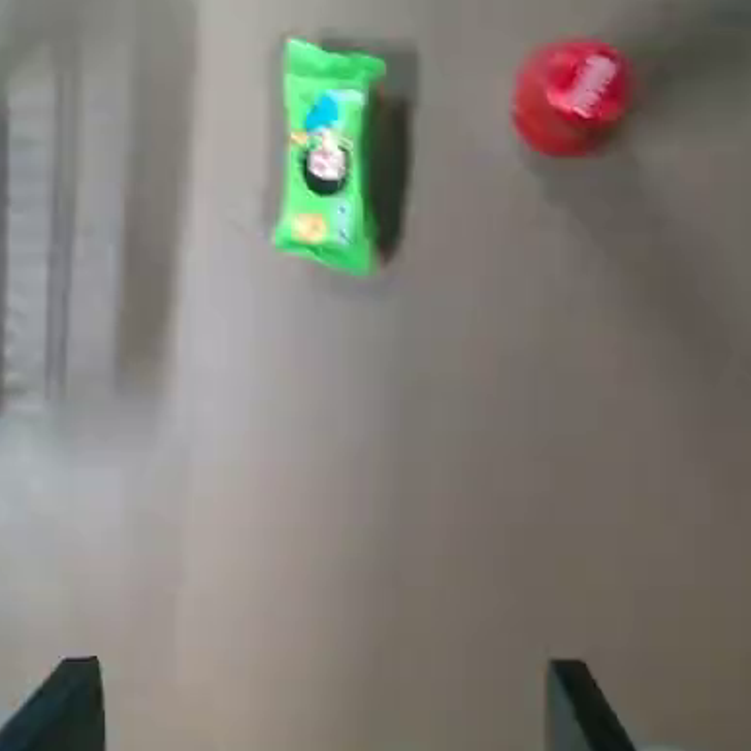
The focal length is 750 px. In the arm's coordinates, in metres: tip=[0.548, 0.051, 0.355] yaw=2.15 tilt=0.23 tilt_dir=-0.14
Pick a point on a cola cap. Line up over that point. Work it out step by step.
Cola cap: pixel (571, 96)
Going straight down, the gripper lands at: (442, 335)
Offset right in the image ≈ 0.056 m
Offset up in the image ≈ 0.126 m
Image right, in the arm's axes = (cos(yaw), sin(yaw)) = (cos(2.15), sin(2.15)) = (-0.547, 0.837)
Image up, in the arm's axes = (-sin(yaw), cos(yaw)) = (-0.837, -0.547)
Move = offset right * image right + offset up * image up = 0.056 * (-0.547, 0.837) + 0.126 * (-0.837, -0.547) = (-0.136, -0.022) m
New position = tip + move = (0.548, 0.051) + (-0.136, -0.022) = (0.412, 0.029) m
Distance to move = sqrt((-0.136)^2 + (-0.022)^2) = 0.138 m
Already lined up (within 0.02 m)? 0.138 >= 0.02, so no
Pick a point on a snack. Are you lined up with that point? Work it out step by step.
Snack: pixel (330, 181)
Going straight down, the gripper lands at: (442, 335)
Offset right in the image ≈ -0.064 m
Offset up in the image ≈ 0.096 m
Image right, in the arm's axes = (cos(yaw), sin(yaw)) = (cos(2.15), sin(2.15)) = (-0.547, 0.837)
Image up, in the arm's axes = (-sin(yaw), cos(yaw)) = (-0.837, -0.547)
Move = offset right * image right + offset up * image up = -0.064 * (-0.547, 0.837) + 0.096 * (-0.837, -0.547) = (-0.045, -0.106) m
New position = tip + move = (0.548, 0.051) + (-0.045, -0.106) = (0.503, -0.055) m
Distance to move = sqrt((-0.045)^2 + (-0.106)^2) = 0.115 m
Lined up (within 0.02 m)? 0.115 >= 0.02, so no
